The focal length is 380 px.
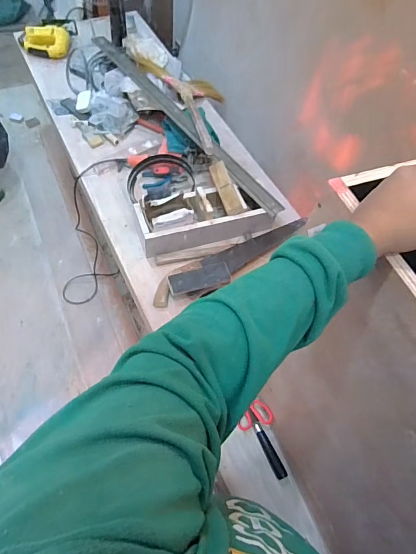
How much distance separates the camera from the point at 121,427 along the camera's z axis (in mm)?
219

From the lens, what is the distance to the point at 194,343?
0.317 metres

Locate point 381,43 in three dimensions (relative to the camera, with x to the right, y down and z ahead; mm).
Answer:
(403, -544, 958)

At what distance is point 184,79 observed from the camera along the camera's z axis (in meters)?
1.566

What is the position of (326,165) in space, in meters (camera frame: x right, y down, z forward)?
(0.359, -0.337, 1.221)

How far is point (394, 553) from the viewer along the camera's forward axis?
0.558 m

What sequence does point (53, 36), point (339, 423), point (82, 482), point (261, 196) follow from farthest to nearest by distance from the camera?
point (53, 36)
point (261, 196)
point (339, 423)
point (82, 482)

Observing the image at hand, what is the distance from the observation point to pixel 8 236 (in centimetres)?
171.7

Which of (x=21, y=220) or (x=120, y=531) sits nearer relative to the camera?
(x=120, y=531)

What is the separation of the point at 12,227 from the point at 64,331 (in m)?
0.612

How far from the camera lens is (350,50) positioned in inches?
41.09

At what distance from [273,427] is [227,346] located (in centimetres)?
62.7

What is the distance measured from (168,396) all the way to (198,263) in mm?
839

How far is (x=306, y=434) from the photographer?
2.408 ft

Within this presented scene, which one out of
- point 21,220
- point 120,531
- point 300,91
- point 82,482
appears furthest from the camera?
point 21,220

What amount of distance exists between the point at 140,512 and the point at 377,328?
38.3cm

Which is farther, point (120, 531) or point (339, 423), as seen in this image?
point (339, 423)

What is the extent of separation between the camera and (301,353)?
0.658 m

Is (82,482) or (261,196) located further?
(261,196)

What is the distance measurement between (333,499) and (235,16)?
1.594 metres

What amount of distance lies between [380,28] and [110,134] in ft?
2.781

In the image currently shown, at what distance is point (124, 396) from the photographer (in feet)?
0.862

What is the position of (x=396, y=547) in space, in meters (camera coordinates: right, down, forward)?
(0.267, 0.387, 0.547)
